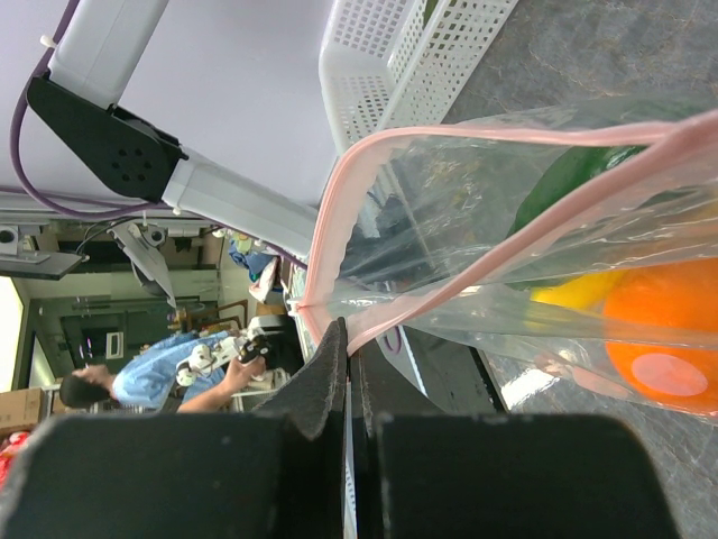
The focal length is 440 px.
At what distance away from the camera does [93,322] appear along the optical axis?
401.2 cm

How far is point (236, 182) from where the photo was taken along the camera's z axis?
479mm

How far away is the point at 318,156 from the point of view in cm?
85.9

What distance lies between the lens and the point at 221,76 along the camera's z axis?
0.668 metres

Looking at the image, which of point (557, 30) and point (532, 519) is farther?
point (557, 30)

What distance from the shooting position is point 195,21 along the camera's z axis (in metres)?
0.592

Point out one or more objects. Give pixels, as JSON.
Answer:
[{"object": "pink zipper", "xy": [330, 202]}]

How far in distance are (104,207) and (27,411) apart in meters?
3.303

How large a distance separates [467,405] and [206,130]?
0.597 m

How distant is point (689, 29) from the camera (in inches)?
11.92

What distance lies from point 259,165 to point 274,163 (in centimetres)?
2.8

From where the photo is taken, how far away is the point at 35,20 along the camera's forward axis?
0.540 meters

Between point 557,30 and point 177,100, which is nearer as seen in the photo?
point 557,30

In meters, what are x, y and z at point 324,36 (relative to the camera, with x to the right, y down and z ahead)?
(-0.048, -0.351, 0.654)

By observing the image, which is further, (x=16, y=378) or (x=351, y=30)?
(x=16, y=378)

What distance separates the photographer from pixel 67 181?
29.49 inches

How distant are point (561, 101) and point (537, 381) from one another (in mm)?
266

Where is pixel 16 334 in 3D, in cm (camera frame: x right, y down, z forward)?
(-286.9, 53.3, 365.2)
